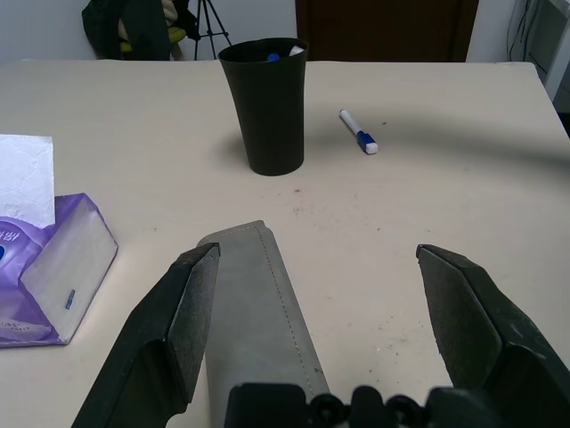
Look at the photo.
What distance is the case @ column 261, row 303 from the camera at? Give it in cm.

I'd say 20.2 cm.

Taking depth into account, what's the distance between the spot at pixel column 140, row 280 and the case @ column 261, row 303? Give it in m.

It comes to 0.114 m.

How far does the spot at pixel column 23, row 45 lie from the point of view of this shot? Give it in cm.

Roughly 134.9 cm from the viewpoint.

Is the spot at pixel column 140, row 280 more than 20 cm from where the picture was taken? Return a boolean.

True

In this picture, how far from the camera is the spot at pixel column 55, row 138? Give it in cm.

It's 49.0 cm away.

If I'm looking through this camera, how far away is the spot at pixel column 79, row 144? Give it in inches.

Maybe 18.3 in.

